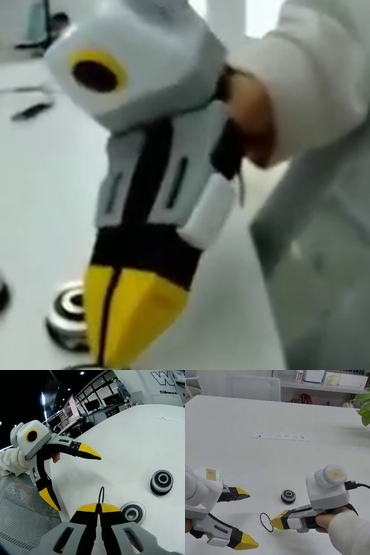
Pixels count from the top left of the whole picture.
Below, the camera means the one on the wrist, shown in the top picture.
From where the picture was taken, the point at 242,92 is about 20.5cm away.
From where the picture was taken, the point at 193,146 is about 16.9cm away.
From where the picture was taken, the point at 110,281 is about 16.1cm away.
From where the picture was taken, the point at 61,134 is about 52.7cm away.
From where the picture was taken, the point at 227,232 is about 31.5cm away.
